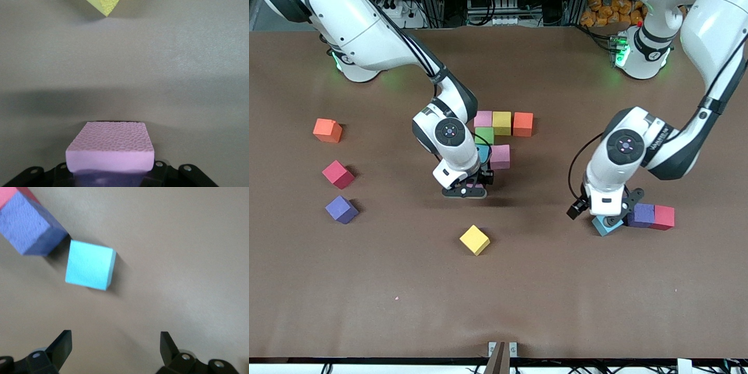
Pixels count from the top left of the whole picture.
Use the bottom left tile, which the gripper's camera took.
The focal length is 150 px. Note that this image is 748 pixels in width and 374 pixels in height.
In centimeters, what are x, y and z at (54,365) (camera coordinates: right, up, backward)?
(-5.5, -6.4, -11.6)

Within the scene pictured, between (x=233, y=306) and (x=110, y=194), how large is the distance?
30.0 centimetres

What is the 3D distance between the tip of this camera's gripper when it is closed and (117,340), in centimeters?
13.6

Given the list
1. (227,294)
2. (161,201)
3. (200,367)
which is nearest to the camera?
(200,367)

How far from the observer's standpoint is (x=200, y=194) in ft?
0.829

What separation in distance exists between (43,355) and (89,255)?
0.447 ft

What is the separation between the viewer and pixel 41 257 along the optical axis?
27.0 cm

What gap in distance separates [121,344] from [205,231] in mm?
258

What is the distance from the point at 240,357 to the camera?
29.3 cm

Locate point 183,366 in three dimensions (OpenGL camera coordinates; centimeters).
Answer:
(3.7, -5.4, -9.5)

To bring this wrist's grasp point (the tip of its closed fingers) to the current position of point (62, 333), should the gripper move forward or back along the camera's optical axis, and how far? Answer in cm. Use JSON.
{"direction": "back", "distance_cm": 2.4}

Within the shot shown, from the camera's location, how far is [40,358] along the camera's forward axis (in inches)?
3.96

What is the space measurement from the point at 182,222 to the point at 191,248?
4.6 centimetres

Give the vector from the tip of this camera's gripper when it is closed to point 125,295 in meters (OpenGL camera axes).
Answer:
(0.011, 0.039, -0.113)

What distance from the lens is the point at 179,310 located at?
0.920 feet

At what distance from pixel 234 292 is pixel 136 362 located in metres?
0.227

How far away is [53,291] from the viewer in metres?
0.278

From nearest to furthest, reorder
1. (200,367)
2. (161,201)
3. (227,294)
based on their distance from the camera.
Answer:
1. (200,367)
2. (161,201)
3. (227,294)

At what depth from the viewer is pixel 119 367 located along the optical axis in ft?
0.977

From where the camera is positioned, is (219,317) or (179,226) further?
(219,317)

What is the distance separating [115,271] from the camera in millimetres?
272

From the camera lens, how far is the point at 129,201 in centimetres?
25.5

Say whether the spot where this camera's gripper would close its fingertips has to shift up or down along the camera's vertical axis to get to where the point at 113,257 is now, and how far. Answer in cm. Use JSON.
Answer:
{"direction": "up", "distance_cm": 10.1}

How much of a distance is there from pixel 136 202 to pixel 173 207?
63mm

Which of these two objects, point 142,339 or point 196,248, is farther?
point 142,339

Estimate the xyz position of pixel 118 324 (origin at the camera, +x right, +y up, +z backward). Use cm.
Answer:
(-1.4, -8.0, -28.6)

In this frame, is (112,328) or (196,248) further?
(112,328)
